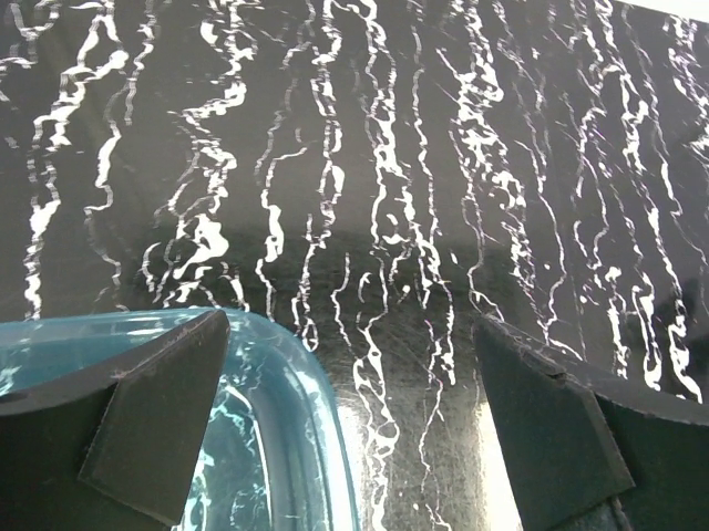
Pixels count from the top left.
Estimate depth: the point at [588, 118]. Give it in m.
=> approximately 0.52 m
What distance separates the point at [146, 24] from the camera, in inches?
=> approximately 16 in
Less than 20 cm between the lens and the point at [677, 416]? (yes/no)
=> yes
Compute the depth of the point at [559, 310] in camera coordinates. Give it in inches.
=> approximately 17 in
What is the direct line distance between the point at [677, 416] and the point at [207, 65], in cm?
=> approximately 45 cm
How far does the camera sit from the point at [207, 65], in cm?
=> approximately 41 cm
